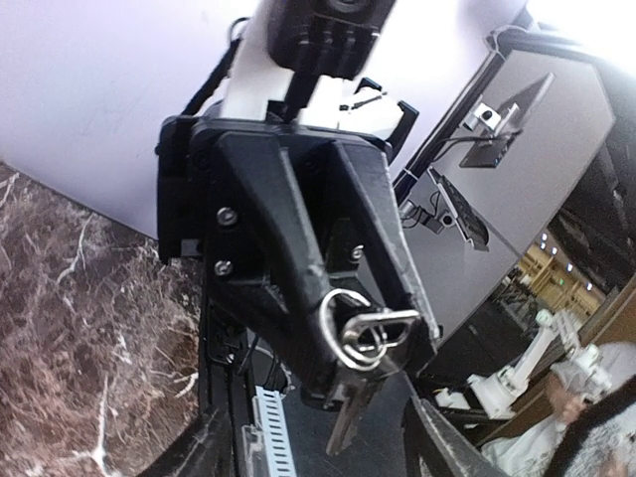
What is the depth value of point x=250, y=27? 10.8 centimeters
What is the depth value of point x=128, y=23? 45.1 centimeters
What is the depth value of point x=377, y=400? 59.2 centimeters
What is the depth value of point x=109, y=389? 31.2 centimeters
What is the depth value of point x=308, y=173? 12.5 centimeters
